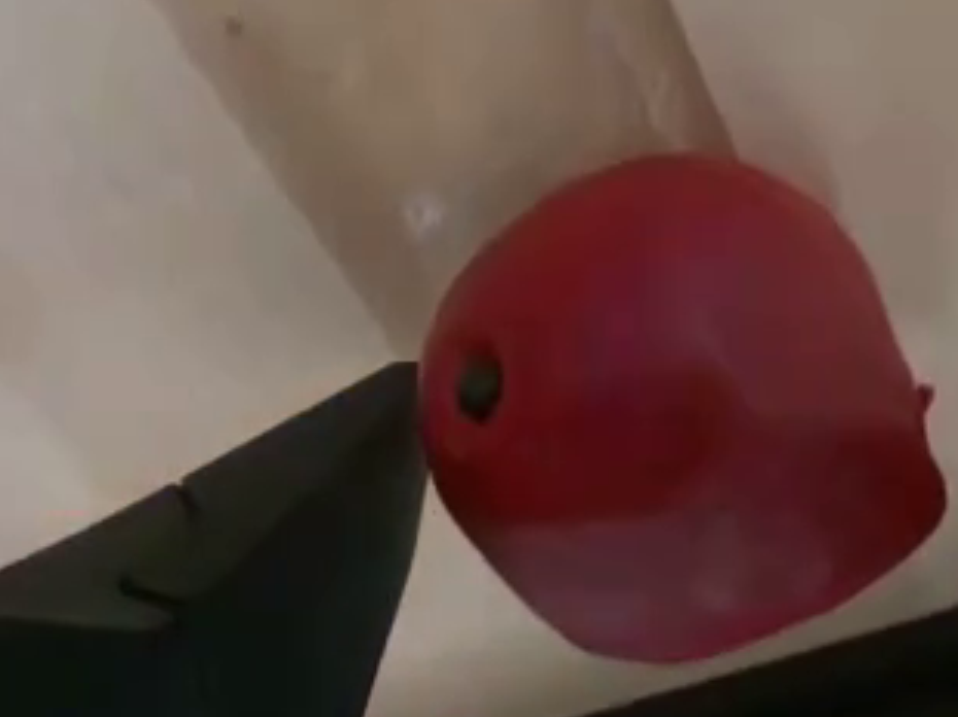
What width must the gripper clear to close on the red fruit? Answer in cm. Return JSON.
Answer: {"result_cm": 4.4}
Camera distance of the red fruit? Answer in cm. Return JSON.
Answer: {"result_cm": 8.3}
